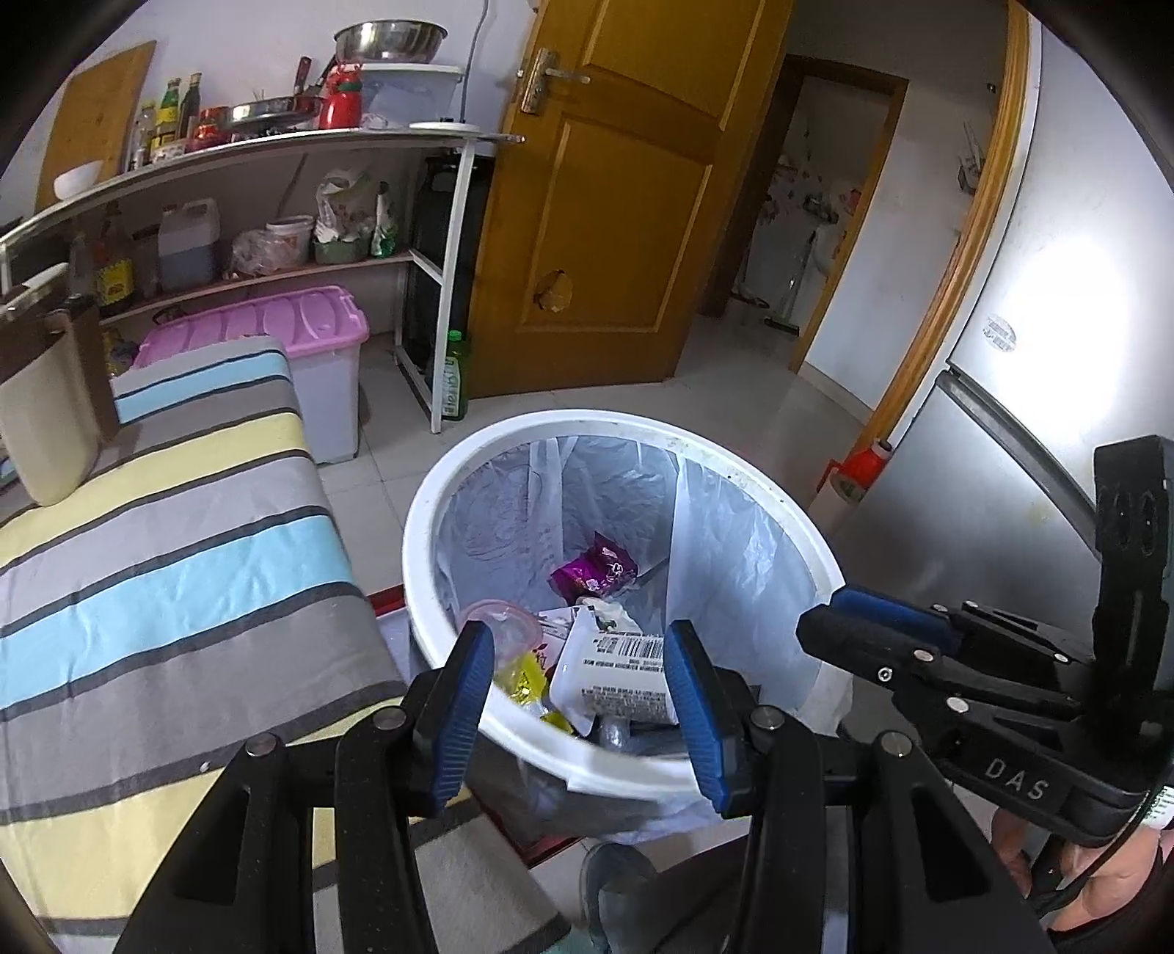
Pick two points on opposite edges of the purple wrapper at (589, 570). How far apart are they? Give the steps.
Physical span ≈ 4.1 cm
Endpoints: (577, 556), (611, 594)
Span in pixels = √((611 − 577)² + (594 − 556)²) = 51 px
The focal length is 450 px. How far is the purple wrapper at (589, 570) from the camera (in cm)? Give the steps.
Depth = focal length × physical span / span in pixels = 450 × 4.1 / 51 = 36.2 cm
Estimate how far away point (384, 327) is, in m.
1.214
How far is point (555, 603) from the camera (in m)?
0.360
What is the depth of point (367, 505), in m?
0.874
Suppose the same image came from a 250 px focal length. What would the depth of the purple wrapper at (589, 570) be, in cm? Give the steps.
Depth = focal length × physical span / span in pixels = 250 × 4.1 / 51 = 20.1 cm
